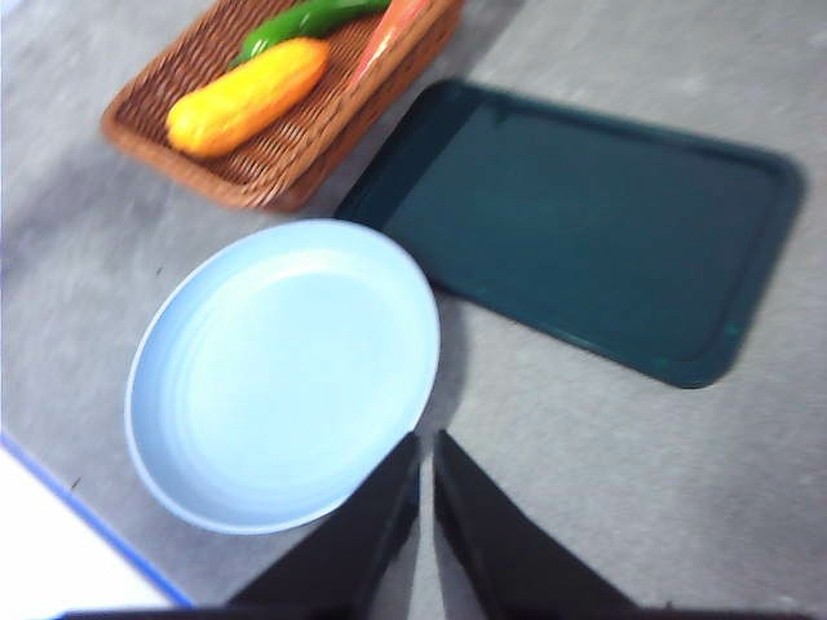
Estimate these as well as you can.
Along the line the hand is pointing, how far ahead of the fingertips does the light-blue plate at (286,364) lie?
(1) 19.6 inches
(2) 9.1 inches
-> 2
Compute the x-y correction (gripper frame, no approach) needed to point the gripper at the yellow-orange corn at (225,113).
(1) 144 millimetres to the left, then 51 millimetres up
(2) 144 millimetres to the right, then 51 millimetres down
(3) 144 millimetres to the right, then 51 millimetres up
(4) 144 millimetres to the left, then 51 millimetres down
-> 1
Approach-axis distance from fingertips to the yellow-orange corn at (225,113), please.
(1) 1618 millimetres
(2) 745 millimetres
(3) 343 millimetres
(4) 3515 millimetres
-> 3
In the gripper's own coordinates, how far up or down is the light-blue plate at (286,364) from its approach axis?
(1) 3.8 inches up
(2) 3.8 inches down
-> 2
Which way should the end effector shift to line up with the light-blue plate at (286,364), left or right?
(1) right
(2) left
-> 2
